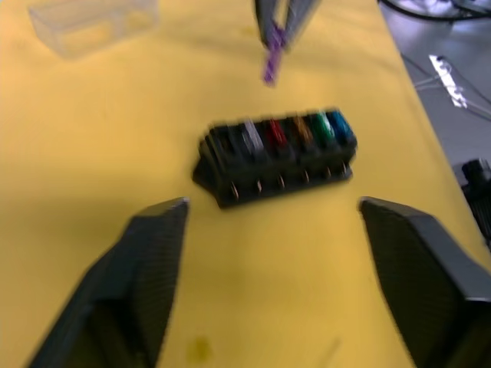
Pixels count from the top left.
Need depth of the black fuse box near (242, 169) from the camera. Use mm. 159
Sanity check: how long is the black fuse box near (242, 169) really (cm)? 9.8
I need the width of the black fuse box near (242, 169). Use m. 0.045
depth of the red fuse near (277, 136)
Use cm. 16.9
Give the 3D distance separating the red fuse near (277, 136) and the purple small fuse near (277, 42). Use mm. 71
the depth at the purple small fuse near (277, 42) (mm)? 102
